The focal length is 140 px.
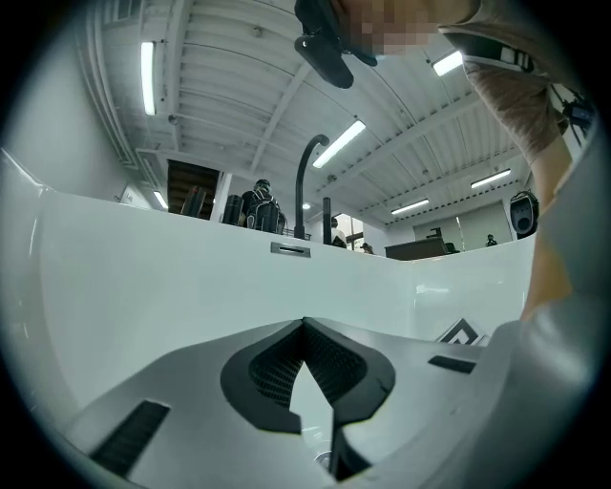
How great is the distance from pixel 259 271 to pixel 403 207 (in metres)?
4.901

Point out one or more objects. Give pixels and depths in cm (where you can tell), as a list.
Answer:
- chrome glint (325, 460)
- dark curved faucet (299, 199): 45.3 cm
- tub (258, 277): 30.3 cm
- chrome overflow plate (288, 248): 35.7 cm

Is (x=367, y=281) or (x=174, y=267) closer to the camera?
(x=174, y=267)

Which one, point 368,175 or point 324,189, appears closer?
point 368,175

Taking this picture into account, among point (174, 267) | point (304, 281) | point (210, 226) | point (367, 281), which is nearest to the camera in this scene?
point (174, 267)

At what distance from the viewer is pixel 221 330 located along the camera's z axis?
0.777 ft

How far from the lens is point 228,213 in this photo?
31.5 centimetres

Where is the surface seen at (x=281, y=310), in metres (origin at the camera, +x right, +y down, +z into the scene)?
(-0.057, 0.150, 0.311)

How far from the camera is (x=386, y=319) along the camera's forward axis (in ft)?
1.681

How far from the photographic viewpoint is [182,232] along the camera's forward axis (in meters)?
0.241

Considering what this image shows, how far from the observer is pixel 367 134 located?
2.079 meters

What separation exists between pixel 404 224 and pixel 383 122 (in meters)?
4.563

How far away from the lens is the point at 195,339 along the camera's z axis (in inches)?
8.12

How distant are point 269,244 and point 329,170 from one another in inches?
132.39

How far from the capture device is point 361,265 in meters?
0.492

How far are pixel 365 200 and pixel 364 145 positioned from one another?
6.941 ft

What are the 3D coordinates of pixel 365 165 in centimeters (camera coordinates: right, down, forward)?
(123.5, -166.9, 265.2)

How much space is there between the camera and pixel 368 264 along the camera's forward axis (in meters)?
0.517
